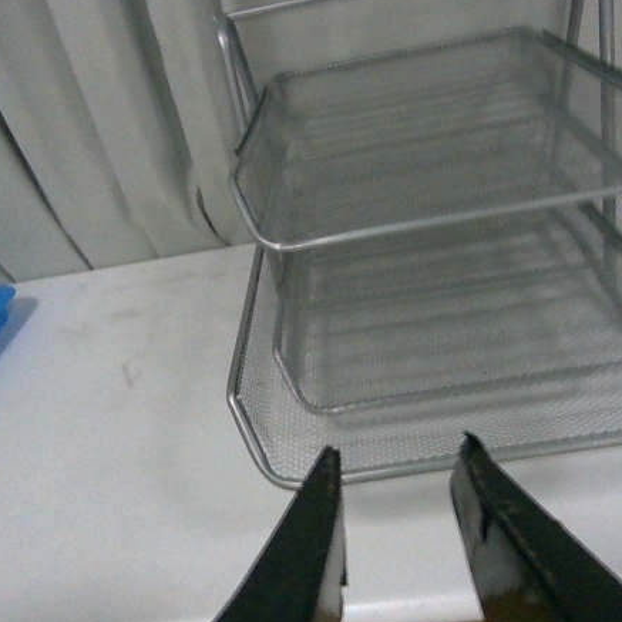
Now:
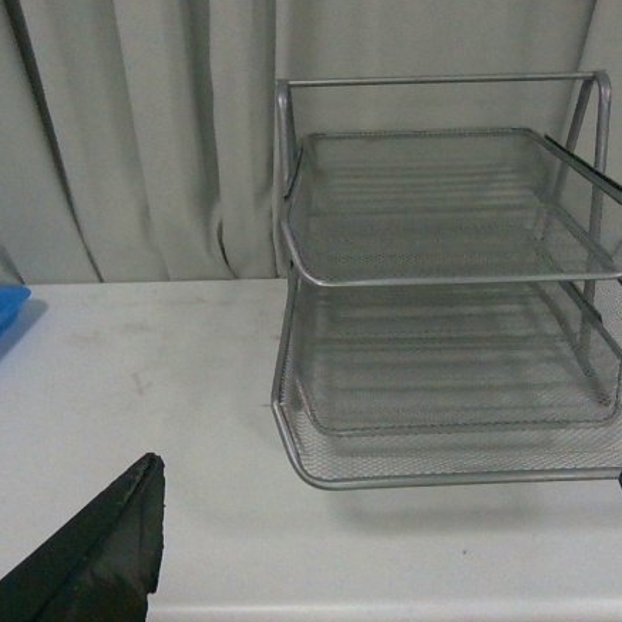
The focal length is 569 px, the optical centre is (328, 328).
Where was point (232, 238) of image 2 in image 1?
[213, 203]
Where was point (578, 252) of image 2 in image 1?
[592, 164]
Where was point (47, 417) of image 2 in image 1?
[36, 423]
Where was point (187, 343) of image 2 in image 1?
[176, 324]
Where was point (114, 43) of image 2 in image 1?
[42, 5]
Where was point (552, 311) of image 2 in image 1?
[573, 235]
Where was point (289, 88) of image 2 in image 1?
[232, 23]
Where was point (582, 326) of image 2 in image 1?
[606, 251]
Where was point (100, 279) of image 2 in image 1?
[89, 266]
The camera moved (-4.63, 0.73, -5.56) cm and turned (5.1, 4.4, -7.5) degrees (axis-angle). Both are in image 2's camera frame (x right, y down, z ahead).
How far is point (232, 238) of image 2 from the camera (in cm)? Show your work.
In image 1: (213, 203)
Lens distortion: small
Corrected for the turn = (213, 203) rotated by (-5.1, -4.4, 7.5) degrees = (183, 237)
Shift in x = 183 - 232 = -49 px
Pixels from centre = 183 - 328 = -145 px
Depth = (focal length * move right - pixels from centre * move ahead) / shift = (569 * (-4.63) - (-145) * (-5.56)) / (-49) = (-2634.47 - 806.2) / (-49) = -3440.67 / (-49) = 70.2 cm
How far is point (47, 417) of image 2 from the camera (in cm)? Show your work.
In image 1: (36, 423)
Lens distortion: small
Corrected for the turn = (36, 423) rotated by (-5.1, -4.4, 7.5) degrees = (-41, 437)
Shift in x = -41 - 47 = -88 px
Pixels from centre = -41 - 328 = -369 px
Depth = (focal length * move right - pixels from centre * move ahead) / shift = (569 * (-4.63) - (-369) * (-5.56)) / (-88) = (-2634.47 - 2051.64) / (-88) = -4686.11 / (-88) = 53.3 cm
